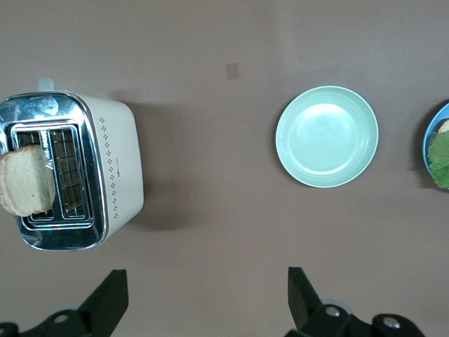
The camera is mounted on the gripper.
Query: After going 150 mm forward, am I still short of the slice at (27, 182)? Format: JSON
Result: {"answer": true}
Query: In gripper terms, how much left/right and up/down until the tool tip points at the slice at (27, 182), in mm? Format: JSON Count right and up as positive.
Result: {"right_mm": -284, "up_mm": 26}
Query: What left-right shift would put the TCP in line with the toaster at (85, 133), in mm? Format: JSON Use signs: + is right.
Result: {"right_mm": -197}
Query: What's the approach distance from the fingertips to the toaster, in mm? Format: JSON
Result: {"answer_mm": 241}
